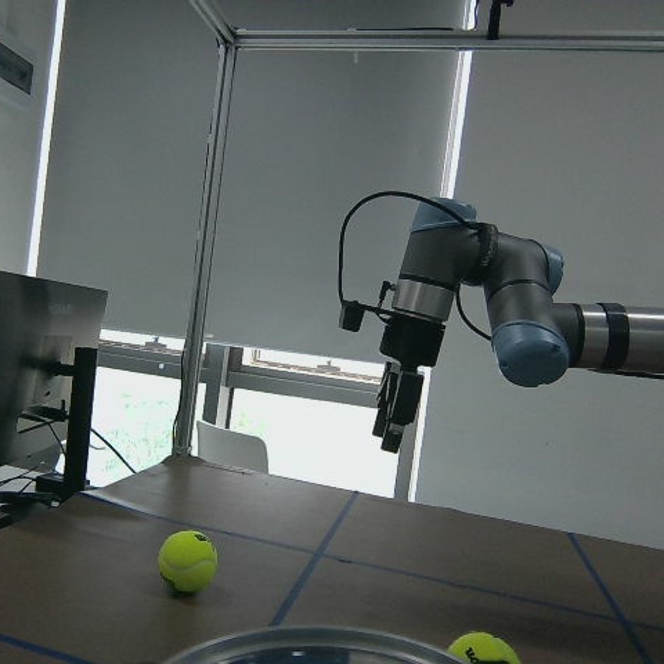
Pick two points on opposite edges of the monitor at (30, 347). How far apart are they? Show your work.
True size ≈ 32.0 cm
Opposite edges: (10, 464), (43, 278)
Apparent size = √((43 − 10)² + (464 − 278)²) = 189 px
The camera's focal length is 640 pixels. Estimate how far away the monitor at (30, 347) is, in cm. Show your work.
Distance = focal length × true size ÷ apparent size = 640 × 32.0 ÷ 189 = 108.4 cm
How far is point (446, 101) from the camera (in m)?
2.52
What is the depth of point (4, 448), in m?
1.05
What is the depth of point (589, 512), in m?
2.39
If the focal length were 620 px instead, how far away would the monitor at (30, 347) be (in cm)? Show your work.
Distance = focal length × true size ÷ apparent size = 620 × 32.0 ÷ 189 = 105.0 cm
